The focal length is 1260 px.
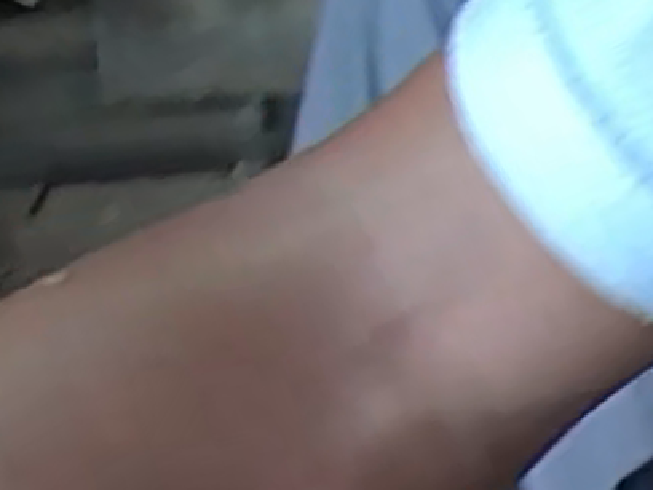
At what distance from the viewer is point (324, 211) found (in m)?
0.18

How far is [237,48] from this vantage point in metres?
0.88

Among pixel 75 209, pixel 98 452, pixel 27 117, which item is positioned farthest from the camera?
pixel 27 117

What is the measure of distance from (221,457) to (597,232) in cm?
5.8

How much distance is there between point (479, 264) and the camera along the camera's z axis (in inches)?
6.86

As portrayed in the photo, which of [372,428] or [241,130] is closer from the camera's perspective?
[372,428]

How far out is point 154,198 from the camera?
83.6cm

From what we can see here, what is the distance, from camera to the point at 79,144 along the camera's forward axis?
0.84 meters

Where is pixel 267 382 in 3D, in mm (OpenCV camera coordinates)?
(-8, 19, 172)

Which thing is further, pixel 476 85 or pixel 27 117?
pixel 27 117

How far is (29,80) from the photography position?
932mm

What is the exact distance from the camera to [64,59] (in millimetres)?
930

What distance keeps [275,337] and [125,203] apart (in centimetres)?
66.2

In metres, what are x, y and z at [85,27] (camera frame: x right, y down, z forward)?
(-0.178, -0.161, 0.922)

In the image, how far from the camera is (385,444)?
0.591ft

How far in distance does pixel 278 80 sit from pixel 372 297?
72.1cm

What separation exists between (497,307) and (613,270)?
1.7 centimetres

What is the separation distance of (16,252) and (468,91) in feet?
2.12

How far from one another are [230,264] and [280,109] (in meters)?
0.72

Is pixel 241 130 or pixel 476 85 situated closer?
pixel 476 85

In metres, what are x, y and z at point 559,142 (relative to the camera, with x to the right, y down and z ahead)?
(0.030, -0.013, 0.166)

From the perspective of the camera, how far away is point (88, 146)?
0.84 meters

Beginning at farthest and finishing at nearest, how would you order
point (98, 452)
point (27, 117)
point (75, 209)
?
point (27, 117) > point (75, 209) > point (98, 452)
